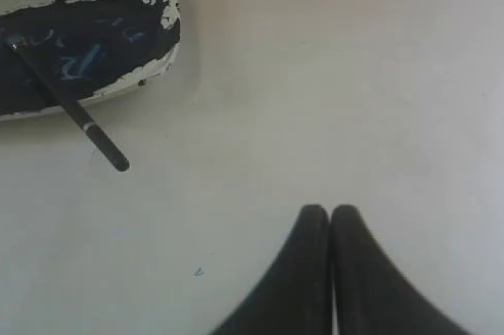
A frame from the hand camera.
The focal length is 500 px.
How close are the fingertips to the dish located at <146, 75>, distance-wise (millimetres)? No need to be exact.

Around 342 mm

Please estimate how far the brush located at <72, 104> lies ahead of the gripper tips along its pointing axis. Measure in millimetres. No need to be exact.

Around 274 mm

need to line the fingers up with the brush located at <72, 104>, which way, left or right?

Left

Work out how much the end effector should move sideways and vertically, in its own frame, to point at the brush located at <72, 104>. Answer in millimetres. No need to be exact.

192 mm left, 61 mm down

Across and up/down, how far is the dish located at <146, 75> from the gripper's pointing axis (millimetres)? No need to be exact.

143 mm left, 47 mm down

